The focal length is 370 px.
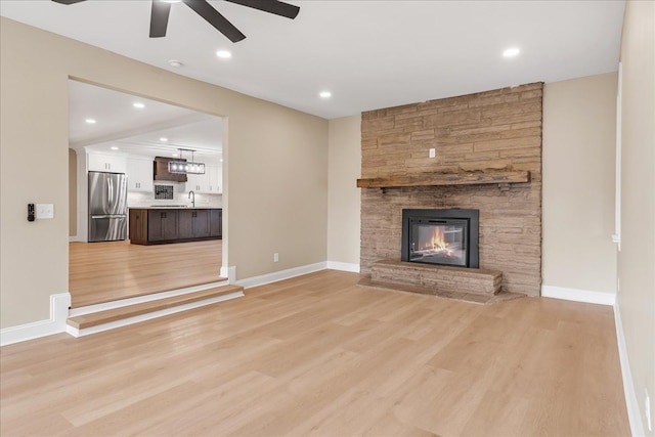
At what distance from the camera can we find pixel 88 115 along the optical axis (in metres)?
6.20

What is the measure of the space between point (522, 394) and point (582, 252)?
285 centimetres

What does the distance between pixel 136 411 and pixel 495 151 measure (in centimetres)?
469

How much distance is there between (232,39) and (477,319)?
3.34 meters

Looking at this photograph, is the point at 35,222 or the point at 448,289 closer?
the point at 35,222

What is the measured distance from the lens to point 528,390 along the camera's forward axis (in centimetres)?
229

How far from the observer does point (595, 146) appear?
4.25 metres

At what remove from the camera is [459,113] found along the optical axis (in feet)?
16.7

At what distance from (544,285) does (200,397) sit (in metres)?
4.20

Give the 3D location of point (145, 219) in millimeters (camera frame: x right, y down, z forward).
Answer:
(-4277, 24, 8734)

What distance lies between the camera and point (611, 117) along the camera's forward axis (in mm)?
4160

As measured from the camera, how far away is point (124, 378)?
2.44 m

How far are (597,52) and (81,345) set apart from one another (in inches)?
211

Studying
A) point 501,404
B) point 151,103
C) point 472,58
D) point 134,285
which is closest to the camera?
point 501,404

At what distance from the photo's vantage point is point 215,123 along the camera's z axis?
6.44m

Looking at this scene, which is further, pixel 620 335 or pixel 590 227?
pixel 590 227

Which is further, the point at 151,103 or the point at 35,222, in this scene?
the point at 151,103

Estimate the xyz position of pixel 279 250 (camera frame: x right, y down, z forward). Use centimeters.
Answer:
(-72, 48, 560)

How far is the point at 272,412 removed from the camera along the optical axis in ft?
6.69

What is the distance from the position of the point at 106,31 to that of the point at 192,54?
751 mm

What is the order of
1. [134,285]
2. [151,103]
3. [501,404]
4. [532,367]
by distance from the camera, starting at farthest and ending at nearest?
[151,103] → [134,285] → [532,367] → [501,404]

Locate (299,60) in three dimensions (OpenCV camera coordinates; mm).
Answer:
(-292, -1637, 3854)

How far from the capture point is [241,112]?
4945mm
